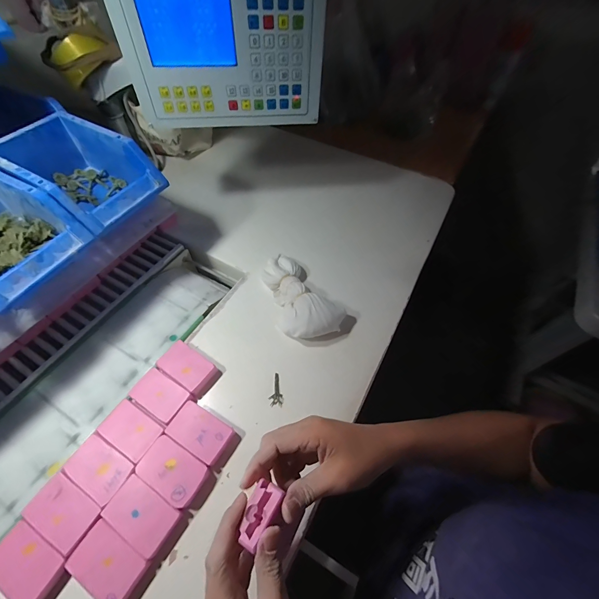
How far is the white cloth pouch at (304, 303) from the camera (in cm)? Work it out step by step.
Endpoints: (267, 262), (338, 332)
True span ≈ 15.2 cm
Apparent span = √((338 - 267)² + (332 - 262)²) = 100 px
Focal length ≈ 300 px
Distance = focal length × true span / apparent span = 300 × 15.2 / 100 = 45.6 cm
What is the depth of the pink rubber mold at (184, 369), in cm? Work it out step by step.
Endpoints: (166, 351), (211, 387)
True span ≈ 7.7 cm
Apparent span = √((211 - 166)² + (387 - 351)²) = 58 px
Distance = focal length × true span / apparent span = 300 × 7.7 / 58 = 39.8 cm
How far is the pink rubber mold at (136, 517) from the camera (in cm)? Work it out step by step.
Endpoints: (114, 495), (166, 539)
True span ≈ 7.2 cm
Apparent span = √((166 - 114)² + (539 - 495)²) = 68 px
Distance = focal length × true span / apparent span = 300 × 7.2 / 68 = 31.8 cm
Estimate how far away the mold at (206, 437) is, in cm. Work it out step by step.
Endpoints: (181, 407), (235, 447)
True span ≈ 8.0 cm
Apparent span = √((235 - 181)² + (447 - 407)²) = 67 px
Distance = focal length × true span / apparent span = 300 × 8.0 / 67 = 35.8 cm
